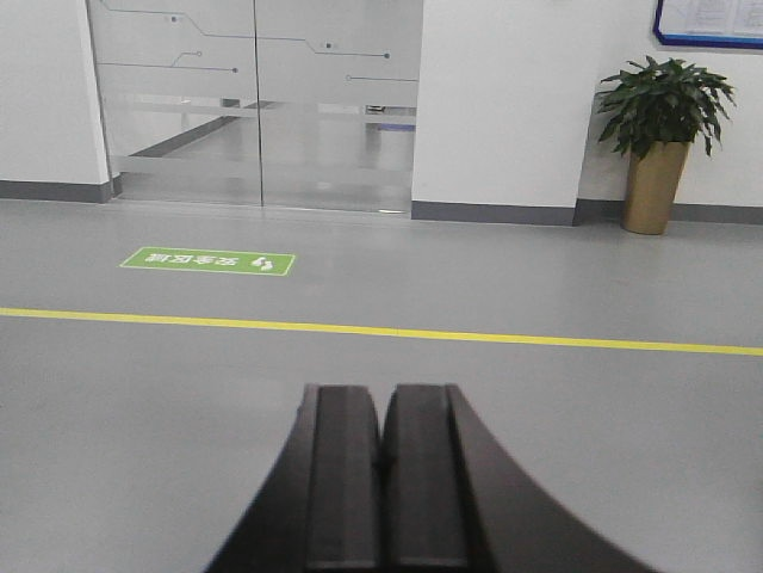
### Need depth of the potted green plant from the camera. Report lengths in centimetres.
Approximately 309.5 centimetres.

